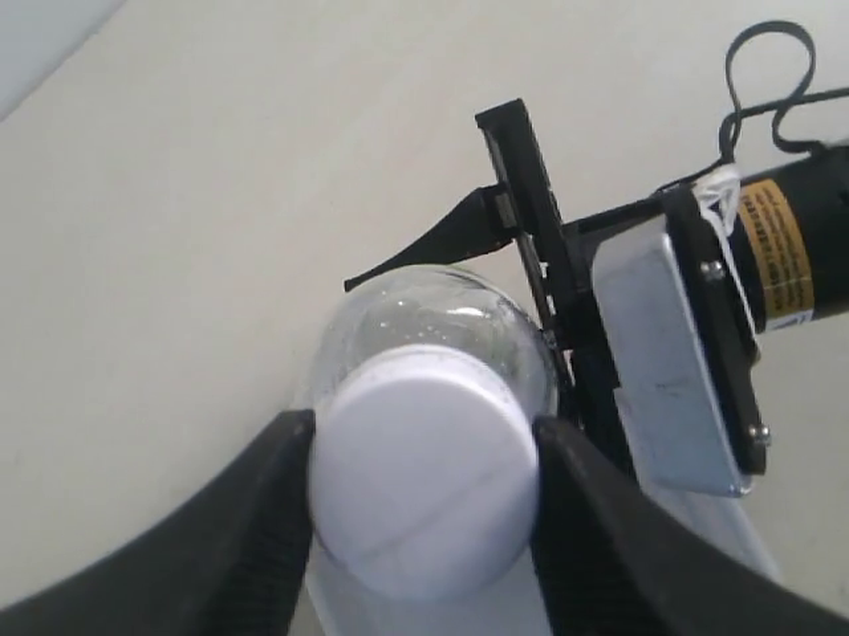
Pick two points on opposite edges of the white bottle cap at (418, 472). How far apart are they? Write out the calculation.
Physical span ≈ 3.6 cm
Edges: (309, 472), (537, 472)
Apparent span = 537 − 309 = 228 px
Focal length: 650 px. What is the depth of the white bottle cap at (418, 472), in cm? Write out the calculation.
Depth = focal length × physical span ÷ apparent span = 650 × 3.6 ÷ 228 = 10.3 cm
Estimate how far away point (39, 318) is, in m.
0.358
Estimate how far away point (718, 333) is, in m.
0.155
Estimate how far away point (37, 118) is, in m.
0.393
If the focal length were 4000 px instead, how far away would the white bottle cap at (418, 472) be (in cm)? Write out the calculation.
Depth = focal length × physical span ÷ apparent span = 4000 × 3.6 ÷ 228 = 63.2 cm
